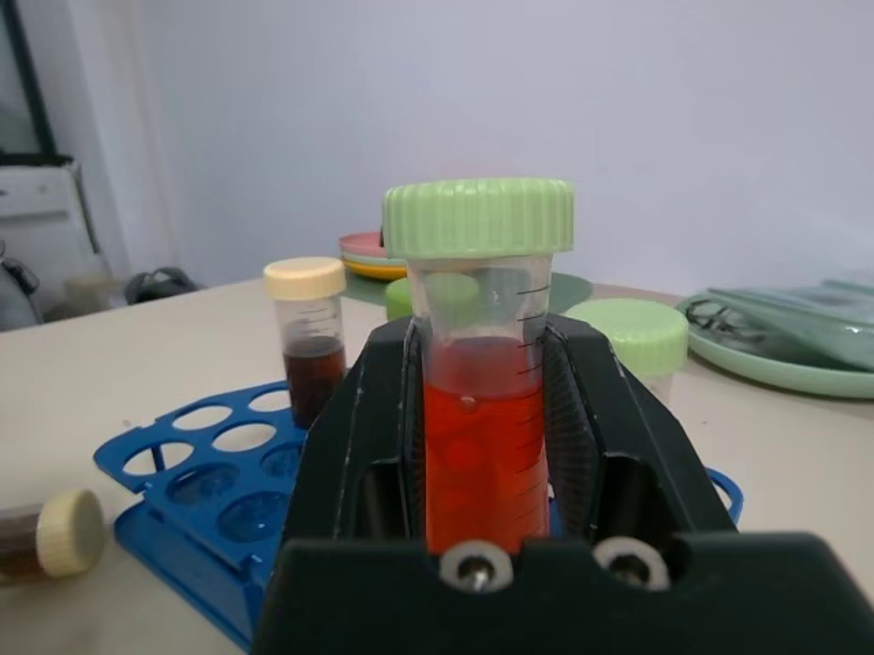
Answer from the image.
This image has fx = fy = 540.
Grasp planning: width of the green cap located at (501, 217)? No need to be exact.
1 cm
